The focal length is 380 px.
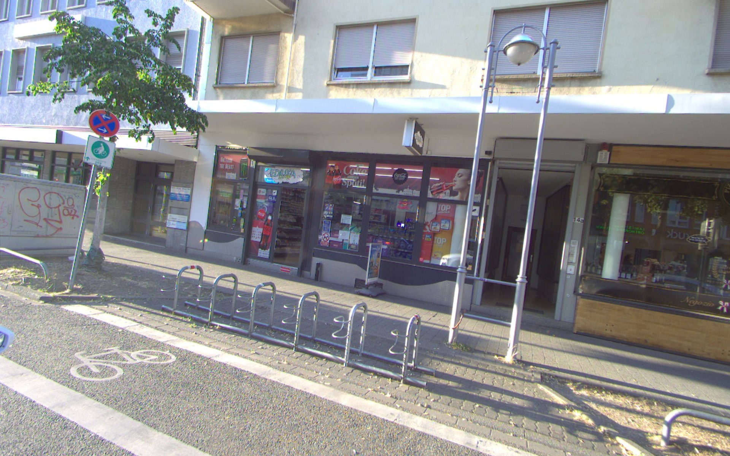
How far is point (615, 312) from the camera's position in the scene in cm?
715

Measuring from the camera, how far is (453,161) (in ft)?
27.8

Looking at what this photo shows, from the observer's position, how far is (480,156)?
5543 mm

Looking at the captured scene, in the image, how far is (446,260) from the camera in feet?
28.3

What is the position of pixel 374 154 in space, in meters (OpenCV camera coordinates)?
(0.20, -2.00, 9.26)

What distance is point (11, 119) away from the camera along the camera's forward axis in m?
15.6

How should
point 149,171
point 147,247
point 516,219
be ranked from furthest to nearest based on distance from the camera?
point 149,171 → point 516,219 → point 147,247

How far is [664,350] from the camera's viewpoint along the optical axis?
6.82 m

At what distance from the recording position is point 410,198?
884 centimetres

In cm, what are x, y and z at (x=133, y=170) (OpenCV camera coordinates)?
(-858, -242, 1382)

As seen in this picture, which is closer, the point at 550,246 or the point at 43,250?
the point at 43,250

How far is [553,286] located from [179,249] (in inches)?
437

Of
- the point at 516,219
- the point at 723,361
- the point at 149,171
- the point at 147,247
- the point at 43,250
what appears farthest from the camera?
the point at 149,171

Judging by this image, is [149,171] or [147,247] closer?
[147,247]

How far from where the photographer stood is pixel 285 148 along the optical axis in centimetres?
1032

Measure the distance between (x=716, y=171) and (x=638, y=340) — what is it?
3.20 meters

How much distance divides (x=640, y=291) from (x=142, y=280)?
31.0 ft

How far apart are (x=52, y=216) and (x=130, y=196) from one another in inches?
230

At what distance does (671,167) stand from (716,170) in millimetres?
653

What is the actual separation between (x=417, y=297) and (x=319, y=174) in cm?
397

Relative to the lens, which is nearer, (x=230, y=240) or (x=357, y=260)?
(x=357, y=260)

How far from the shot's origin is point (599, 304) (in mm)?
7244

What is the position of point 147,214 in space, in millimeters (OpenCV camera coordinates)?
(-8494, -905, 14540)
